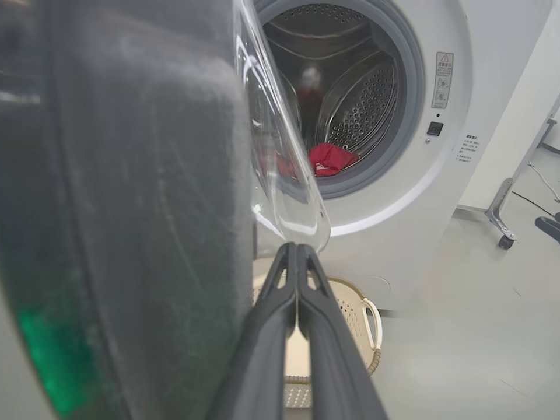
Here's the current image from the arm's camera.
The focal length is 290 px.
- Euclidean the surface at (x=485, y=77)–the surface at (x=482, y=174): 817 millimeters.
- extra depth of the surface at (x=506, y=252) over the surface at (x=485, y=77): 605 millimeters.
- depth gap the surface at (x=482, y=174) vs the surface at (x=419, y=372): 489 millimeters.
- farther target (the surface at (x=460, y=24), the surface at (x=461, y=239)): The surface at (x=461, y=239).
